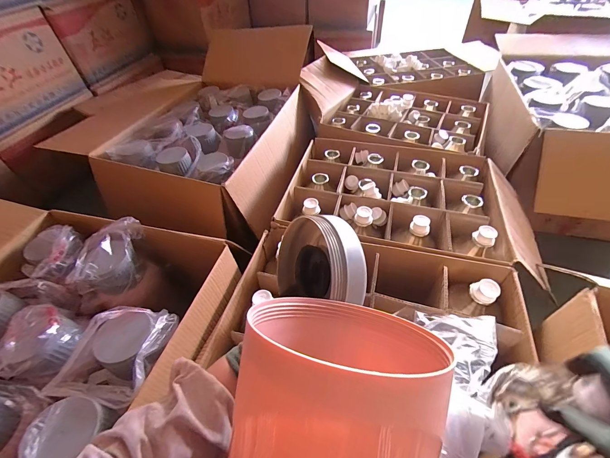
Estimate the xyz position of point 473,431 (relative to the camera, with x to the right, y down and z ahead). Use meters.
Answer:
(0.210, 0.252, 0.358)

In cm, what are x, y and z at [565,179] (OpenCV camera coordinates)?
(83.2, -15.9, 91.7)

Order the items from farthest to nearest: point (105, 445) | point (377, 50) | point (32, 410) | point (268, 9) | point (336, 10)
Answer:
1. point (377, 50)
2. point (268, 9)
3. point (336, 10)
4. point (32, 410)
5. point (105, 445)

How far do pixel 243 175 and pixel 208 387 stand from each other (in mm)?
587

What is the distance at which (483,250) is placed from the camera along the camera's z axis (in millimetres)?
671

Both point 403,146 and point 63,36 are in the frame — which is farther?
point 63,36

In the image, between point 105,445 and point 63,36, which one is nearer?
point 105,445

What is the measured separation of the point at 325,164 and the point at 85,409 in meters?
0.763

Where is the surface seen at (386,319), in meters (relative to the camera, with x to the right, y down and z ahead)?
(0.075, 0.082, 0.262)

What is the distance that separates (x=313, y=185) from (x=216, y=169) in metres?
0.283

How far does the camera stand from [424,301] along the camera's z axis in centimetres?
71.9

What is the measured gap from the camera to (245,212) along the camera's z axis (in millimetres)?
814

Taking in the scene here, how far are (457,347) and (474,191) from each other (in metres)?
0.523

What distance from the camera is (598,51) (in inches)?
46.87

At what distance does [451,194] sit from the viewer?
803 millimetres

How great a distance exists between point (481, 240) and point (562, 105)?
2.352ft

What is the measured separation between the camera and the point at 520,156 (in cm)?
90.1

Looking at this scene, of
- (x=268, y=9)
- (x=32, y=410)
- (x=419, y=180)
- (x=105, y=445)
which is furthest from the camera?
(x=268, y=9)

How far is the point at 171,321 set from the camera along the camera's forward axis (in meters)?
0.504

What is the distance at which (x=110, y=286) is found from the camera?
578mm

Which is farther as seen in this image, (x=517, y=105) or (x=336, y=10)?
(x=336, y=10)

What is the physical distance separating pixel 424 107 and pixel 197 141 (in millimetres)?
864

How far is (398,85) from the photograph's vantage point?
4.186ft
